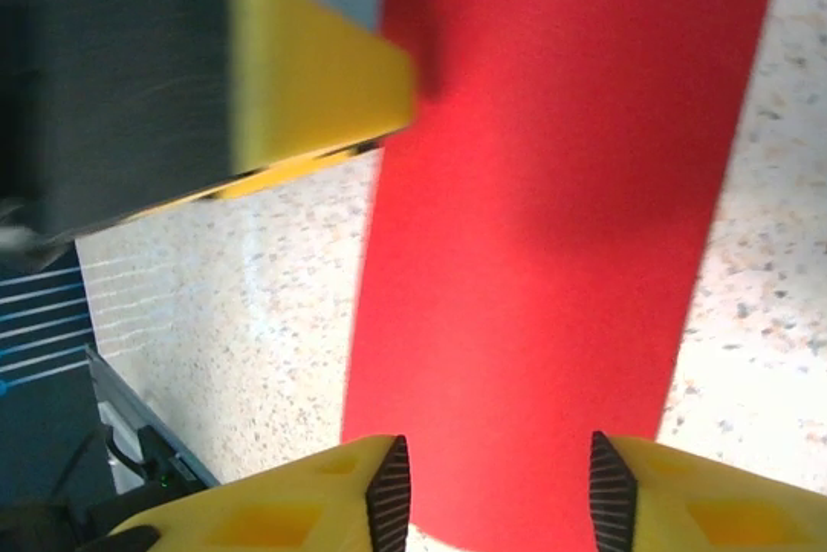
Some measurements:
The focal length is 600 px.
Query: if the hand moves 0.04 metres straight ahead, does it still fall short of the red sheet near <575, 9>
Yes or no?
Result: yes
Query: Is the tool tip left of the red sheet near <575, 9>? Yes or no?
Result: yes
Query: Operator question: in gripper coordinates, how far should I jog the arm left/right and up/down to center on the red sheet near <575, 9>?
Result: 0.017 metres right, 0.060 metres up
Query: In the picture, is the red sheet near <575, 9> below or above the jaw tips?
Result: above
